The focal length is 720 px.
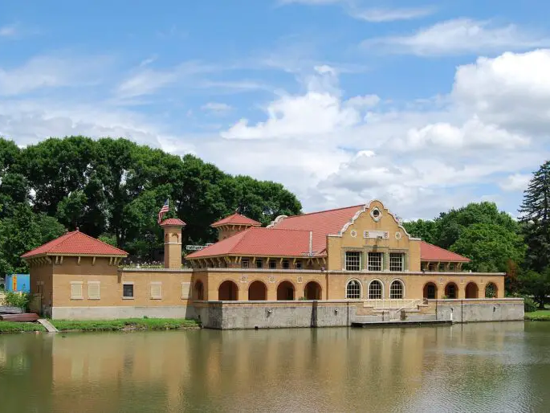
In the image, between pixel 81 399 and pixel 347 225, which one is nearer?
pixel 81 399

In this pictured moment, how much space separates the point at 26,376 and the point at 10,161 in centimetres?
4700

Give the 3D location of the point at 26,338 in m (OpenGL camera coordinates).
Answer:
(-13.42, -7.15, -38.83)

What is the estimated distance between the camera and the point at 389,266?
5538cm

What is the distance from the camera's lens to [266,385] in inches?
1000

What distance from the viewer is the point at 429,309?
53061 millimetres

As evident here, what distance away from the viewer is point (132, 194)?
73350mm

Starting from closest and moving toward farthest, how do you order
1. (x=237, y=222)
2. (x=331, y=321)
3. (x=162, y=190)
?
(x=331, y=321), (x=237, y=222), (x=162, y=190)

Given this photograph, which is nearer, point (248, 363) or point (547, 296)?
point (248, 363)

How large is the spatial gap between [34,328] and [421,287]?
29.0 m

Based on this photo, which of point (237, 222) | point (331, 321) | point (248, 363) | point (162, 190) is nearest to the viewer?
point (248, 363)

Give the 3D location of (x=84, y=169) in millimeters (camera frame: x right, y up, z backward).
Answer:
(-18938, 3715, -71491)

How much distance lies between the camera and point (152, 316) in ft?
159

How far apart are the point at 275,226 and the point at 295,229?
517 cm

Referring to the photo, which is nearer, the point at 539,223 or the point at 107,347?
the point at 107,347

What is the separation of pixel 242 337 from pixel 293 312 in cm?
719

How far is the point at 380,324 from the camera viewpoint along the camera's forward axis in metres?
50.0

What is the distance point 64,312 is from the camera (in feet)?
149

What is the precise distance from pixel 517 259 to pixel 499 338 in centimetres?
3097

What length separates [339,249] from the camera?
5327cm

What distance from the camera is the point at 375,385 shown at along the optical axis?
84.1ft

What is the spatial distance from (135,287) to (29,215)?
20.8 m

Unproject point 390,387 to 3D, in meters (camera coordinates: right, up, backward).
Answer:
(4.05, -6.34, -25.28)
